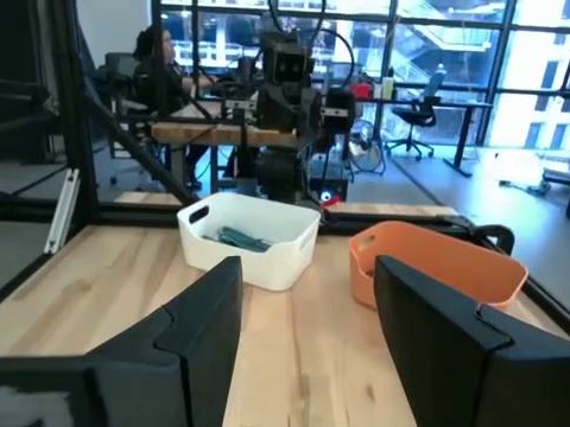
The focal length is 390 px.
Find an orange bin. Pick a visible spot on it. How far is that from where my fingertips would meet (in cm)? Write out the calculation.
Where the fingertips would meet: pixel (317, 278), depth ≈ 10.9 cm
Orange bin: pixel (476, 271), depth ≈ 52.6 cm
Forward = object depth − fingertip depth = 52.6 − 10.9 = 41.7 cm
Right of the fingertips ≈ 25.8 cm
Down from the fingertips ≈ 6.2 cm
Total distance = √(forward² + right² + down²) = √(41.7² + 25.8² + 6.2²) = 49.4 cm
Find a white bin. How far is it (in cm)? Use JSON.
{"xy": [278, 223], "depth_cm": 64.0}
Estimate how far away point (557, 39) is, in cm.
410.0
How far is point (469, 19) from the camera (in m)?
4.091
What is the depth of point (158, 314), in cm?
7.1
